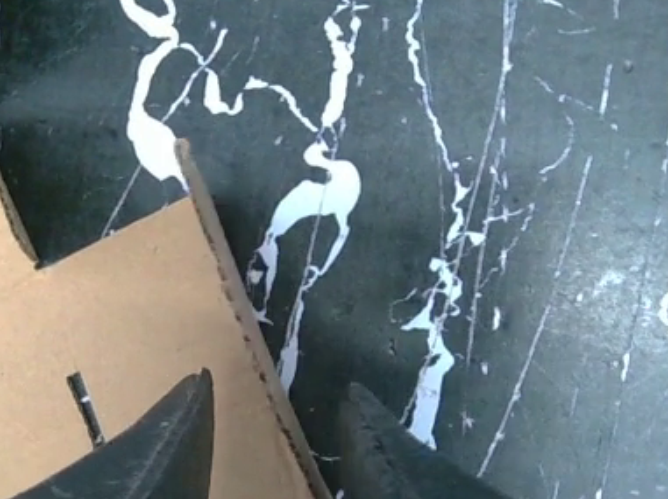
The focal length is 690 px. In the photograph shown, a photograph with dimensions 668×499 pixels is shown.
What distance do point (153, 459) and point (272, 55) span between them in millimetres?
115

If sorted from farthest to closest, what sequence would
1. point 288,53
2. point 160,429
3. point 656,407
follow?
point 288,53, point 656,407, point 160,429

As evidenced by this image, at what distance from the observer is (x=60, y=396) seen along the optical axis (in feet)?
0.603

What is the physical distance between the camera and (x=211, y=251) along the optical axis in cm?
17.7

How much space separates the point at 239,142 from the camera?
178 millimetres

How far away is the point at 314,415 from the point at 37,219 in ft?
0.313

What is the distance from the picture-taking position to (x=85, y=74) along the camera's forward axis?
0.188 metres

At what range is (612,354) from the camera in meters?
0.159

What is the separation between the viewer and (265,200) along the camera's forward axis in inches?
6.94

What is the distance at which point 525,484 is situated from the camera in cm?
16.1

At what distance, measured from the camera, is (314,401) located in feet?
0.563

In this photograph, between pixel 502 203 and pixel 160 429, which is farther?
pixel 502 203

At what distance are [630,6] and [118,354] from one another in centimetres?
14.9

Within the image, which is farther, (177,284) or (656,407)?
(177,284)

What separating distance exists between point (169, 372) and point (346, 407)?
2.21 inches

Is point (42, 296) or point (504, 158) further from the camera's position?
point (42, 296)

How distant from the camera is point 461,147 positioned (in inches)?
6.59

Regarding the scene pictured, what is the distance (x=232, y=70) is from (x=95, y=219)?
5.4 cm

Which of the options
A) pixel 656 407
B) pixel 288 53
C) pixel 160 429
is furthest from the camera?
pixel 288 53

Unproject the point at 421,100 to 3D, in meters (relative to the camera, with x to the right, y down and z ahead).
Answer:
(0.021, -0.035, 0.170)

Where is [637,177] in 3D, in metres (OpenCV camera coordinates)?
(0.067, -0.016, 0.160)

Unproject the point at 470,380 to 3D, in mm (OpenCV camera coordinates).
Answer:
(32, 31, 165)

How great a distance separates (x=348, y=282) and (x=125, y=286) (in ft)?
0.197
